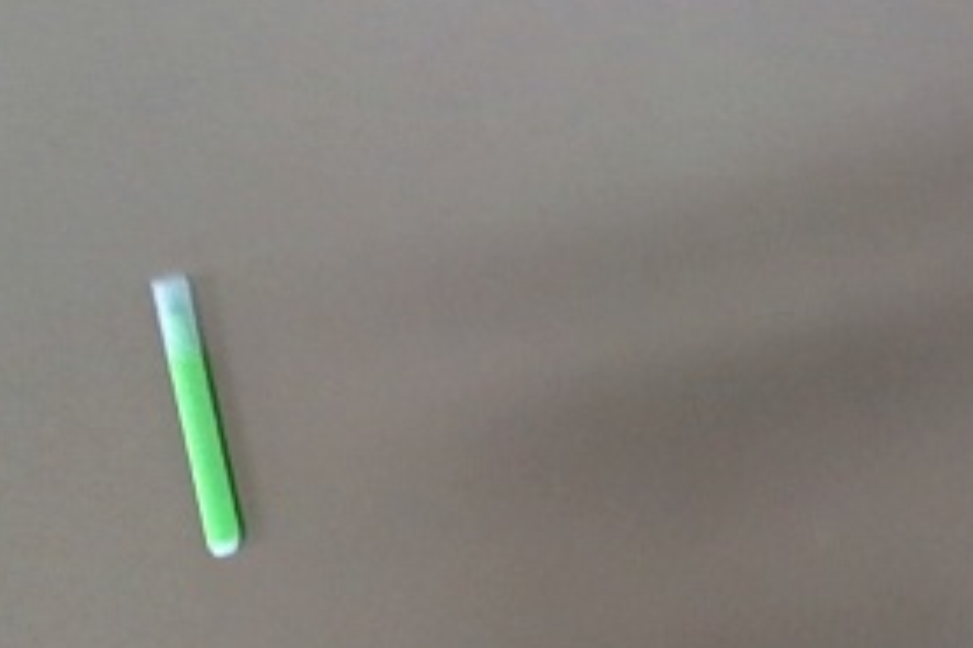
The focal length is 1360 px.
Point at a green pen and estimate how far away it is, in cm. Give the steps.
Pixel: (173, 292)
Edge pixels: (168, 275), (228, 556)
Apparent size = √((228 - 168)² + (556 - 275)²) = 287 px
Actual size ≈ 13.5 cm
Distance from the camera = focal length · actual size / apparent size = 1360 · 13.5 / 287 = 64.0 cm
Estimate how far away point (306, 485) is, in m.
0.629
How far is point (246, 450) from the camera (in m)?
0.627
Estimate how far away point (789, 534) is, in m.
0.621
